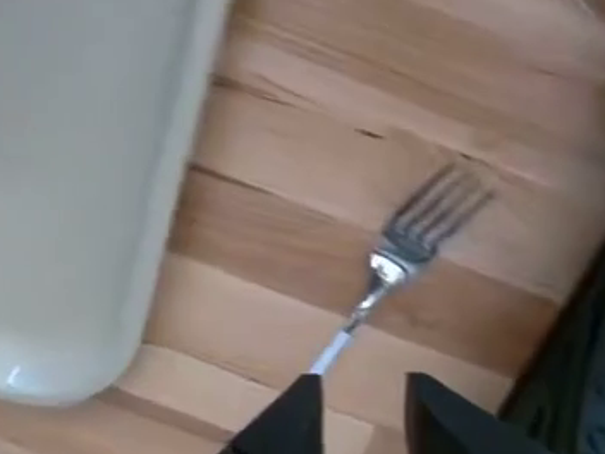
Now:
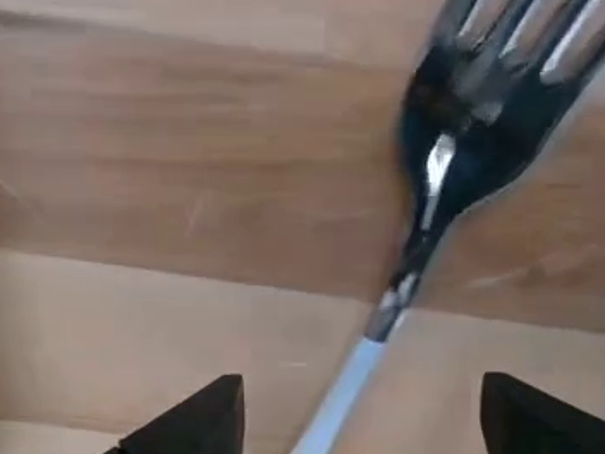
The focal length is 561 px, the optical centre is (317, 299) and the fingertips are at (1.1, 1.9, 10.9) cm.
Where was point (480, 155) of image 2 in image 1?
[399, 267]
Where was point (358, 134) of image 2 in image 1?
[354, 250]
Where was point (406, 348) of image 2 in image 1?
[359, 341]
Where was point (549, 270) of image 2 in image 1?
[421, 319]
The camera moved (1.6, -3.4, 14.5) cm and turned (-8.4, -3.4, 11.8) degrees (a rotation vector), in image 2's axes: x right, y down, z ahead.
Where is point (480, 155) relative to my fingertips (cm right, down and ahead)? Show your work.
Match in image 1: (399, 267)
Lens distortion: small
Corrected for the turn = (399, 267) rotated by (8.4, 3.4, -11.8) degrees = (418, 163)
Disparity in x = 418 - 480 = -62 px
Pixels from centre = 418 - 317 = 101 px
Depth = (focal length * move right - pixels from centre * move ahead) / disparity = (561 * 1.6 - 101 * 14.5) / (-62) = (897.6 - 1464.5) / (-62) = -566.9 / (-62) = 9.1 cm
Right of the camera = (x - centre x) * depth / focal length = (480 - 317) * 9.1 / 561 = 2.6 cm
Down from the camera = (y - centre y) * depth / focal length = (155 - 299) * 9.1 / 561 = -2.3 cm
From the fingertips = (right, down, depth) - fingertips = (2.6, -2.3, 9.1) - (1.1, 1.9, 10.9) = (1.5, -4.2, -1.8) cm
Between the fingers? no
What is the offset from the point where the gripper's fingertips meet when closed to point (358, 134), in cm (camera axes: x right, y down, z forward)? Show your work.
Match in image 1: (354, 250)
Lens distortion: small
Corrected for the turn = (354, 250) rotated by (8.4, 3.4, -11.8) degrees = (369, 155)
Disparity in y = 155 - 134 = 21 px
Pixels from centre = 155 - 299 = -144 px
Depth = (focal length * move down - pixels from centre * move ahead) / disparity = (561 * (-3.4) - (-144) * 14.5) / 21 = (-1907.4 - (-2088)) / 21 = 180.6 / 21 = 8.6 cm
Right of the camera = (x - centre x) * depth / focal length = (358 - 317) * 8.6 / 561 = 0.6 cm
Down from the camera = (y - centre y) * depth / focal length = (134 - 299) * 8.6 / 561 = -2.5 cm
From the fingertips = (right, down, depth) - fingertips = (0.6, -2.5, 8.6) - (1.1, 1.9, 10.9) = (-0.5, -4.4, -2.3) cm
Between the fingers? no
